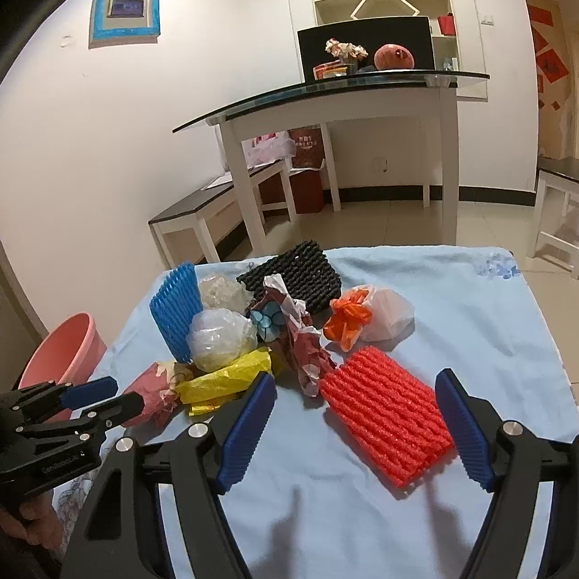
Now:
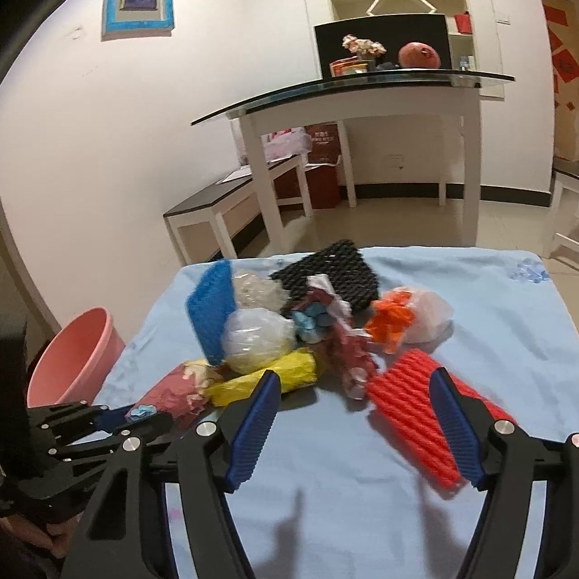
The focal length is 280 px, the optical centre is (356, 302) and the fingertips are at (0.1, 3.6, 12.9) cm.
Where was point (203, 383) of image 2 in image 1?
[172, 379]
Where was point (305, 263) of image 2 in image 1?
[270, 265]
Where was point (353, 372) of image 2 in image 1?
[306, 369]
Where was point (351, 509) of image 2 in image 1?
[305, 505]
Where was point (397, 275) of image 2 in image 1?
[363, 275]
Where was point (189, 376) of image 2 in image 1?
[161, 374]
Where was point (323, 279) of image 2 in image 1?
[277, 278]
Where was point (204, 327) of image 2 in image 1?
[168, 326]
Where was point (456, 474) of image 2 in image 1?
[407, 473]
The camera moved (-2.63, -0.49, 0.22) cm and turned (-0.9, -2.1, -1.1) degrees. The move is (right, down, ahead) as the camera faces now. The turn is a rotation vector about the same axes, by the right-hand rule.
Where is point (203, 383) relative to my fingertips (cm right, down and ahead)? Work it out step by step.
Match in image 1: (172, 379)
Lens distortion: too large to triangulate
Estimated depth ~ 20.0 cm
Right of the camera ~ -12.8 cm
Down from the camera ~ 6.7 cm
Offset = (right, down, depth) - fingertips = (-12.8, 6.7, 20.0) - (0.1, 3.6, 12.9) = (-12.9, 3.1, 7.1) cm
Between the fingers? no
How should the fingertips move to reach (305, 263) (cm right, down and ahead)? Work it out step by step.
Match in image 1: (270, 265)
Lens distortion: too large to triangulate
Estimated depth ~ 27.8 cm
Right of the camera = (x - centre x) * depth / focal length = (305 - 356) * 27.8 / 280 = -5.1 cm
Down from the camera = (y - centre y) * depth / focal length = (263 - 302) * 27.8 / 280 = -3.9 cm
Offset = (right, down, depth) - fingertips = (-5.1, -3.9, 27.8) - (0.1, 3.6, 12.9) = (-5.2, -7.5, 14.9) cm
Between the fingers? no
